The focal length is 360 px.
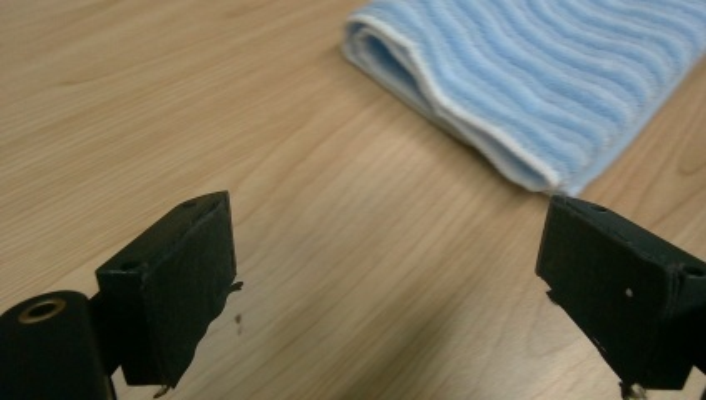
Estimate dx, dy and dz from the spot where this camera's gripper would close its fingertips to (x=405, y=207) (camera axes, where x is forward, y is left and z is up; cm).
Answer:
(3.9, -1.2, 0.4)

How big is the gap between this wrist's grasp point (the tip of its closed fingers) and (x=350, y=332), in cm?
4.3

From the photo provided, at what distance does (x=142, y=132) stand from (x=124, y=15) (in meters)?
0.093

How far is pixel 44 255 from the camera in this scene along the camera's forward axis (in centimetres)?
13.8

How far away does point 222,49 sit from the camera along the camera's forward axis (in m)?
0.198

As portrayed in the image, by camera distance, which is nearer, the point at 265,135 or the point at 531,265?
the point at 531,265

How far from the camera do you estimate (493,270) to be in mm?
140

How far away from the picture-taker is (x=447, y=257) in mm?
142

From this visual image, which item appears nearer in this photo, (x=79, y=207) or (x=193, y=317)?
(x=193, y=317)

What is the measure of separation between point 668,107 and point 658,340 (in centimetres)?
18.0

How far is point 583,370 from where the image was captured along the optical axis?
0.405 feet

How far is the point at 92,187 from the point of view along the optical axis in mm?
153

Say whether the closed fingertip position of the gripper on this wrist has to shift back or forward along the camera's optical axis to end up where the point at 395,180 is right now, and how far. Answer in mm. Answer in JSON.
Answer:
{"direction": "forward", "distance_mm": 46}

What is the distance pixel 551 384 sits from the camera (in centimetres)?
12.1

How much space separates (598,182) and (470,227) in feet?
0.219

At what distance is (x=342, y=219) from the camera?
14.9 centimetres

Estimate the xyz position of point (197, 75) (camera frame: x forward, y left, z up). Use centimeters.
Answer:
(18.7, 8.1, 6.5)

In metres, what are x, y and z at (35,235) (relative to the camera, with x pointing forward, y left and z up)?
(0.142, 0.125, -0.014)

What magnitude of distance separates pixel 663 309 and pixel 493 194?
0.323ft

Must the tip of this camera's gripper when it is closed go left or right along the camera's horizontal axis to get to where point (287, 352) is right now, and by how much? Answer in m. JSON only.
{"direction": "left", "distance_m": 0.032}

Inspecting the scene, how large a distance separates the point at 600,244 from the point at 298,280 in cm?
9.7

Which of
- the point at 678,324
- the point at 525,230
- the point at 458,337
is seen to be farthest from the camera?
the point at 525,230

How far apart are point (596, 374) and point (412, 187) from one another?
0.308 feet

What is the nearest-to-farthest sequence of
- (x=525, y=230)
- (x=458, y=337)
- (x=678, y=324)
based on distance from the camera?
1. (x=678, y=324)
2. (x=458, y=337)
3. (x=525, y=230)

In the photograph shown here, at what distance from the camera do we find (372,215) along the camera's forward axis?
0.493 ft

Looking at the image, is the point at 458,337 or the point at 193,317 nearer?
the point at 193,317

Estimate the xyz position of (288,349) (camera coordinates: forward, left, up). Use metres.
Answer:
(0.124, 0.022, -0.051)
